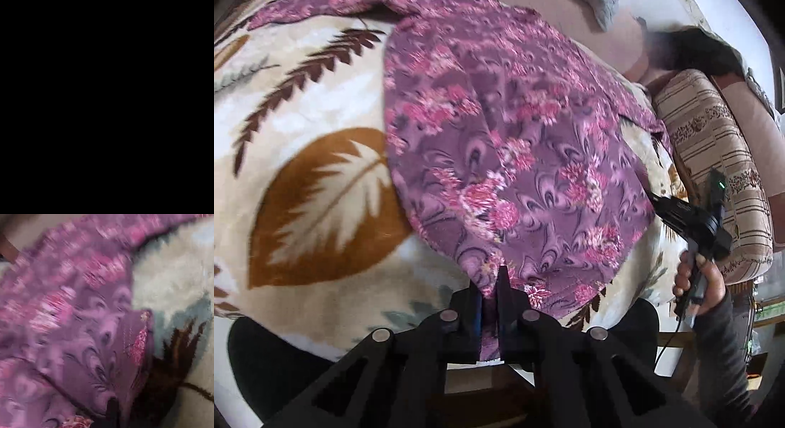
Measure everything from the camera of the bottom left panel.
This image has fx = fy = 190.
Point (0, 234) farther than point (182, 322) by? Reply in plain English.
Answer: by 406mm
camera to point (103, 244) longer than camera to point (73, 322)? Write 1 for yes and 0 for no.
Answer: 1
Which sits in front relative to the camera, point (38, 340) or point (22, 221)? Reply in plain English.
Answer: That's point (38, 340).
